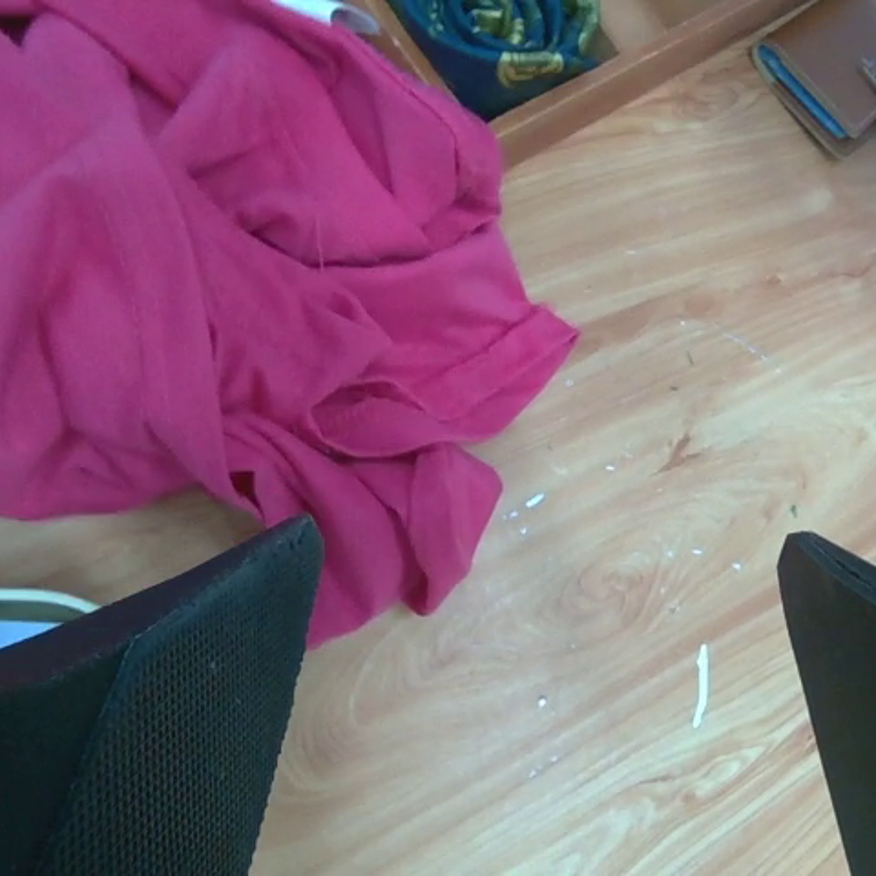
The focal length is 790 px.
Checking: how far is the card holder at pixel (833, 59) from my camera right now in m?
Close to 0.428 metres.
How deep is the red cloth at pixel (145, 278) relative to the fingertips, in the gripper's pointing direction in m?
Close to 0.089 metres.
Compute the lateral displacement of the red cloth from the center of the fingertips. In m, please.
About 0.113 metres left, I think.
what's the side-to-side gap from the fingers to the card holder
In m, please.
About 0.147 metres right.
